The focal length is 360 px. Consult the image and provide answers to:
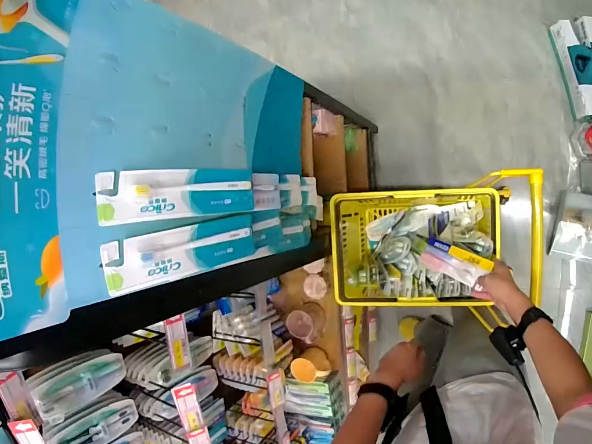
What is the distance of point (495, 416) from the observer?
15.17 inches

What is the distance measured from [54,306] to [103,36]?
309 millimetres

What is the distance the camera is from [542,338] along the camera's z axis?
0.404 meters

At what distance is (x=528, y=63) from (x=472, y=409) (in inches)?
50.23

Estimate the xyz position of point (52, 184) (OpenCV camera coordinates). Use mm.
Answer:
(-255, -43, 310)

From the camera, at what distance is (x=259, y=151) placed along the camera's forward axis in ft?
2.152

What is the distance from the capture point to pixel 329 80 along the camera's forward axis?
1.470m

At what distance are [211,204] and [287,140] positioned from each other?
317mm

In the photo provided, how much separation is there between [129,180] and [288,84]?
46.4cm

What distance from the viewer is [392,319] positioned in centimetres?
147.9

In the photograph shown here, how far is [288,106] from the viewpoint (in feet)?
2.437

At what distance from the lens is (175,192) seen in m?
0.433

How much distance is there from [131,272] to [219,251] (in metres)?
0.136

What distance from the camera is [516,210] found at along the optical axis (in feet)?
3.890

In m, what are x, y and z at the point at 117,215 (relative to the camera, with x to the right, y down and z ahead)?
(-0.207, -0.010, 0.378)

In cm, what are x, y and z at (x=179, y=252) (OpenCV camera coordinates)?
(-14.8, 3.6, 43.9)

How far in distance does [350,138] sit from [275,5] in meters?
0.909

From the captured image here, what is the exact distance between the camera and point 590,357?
98.2 cm
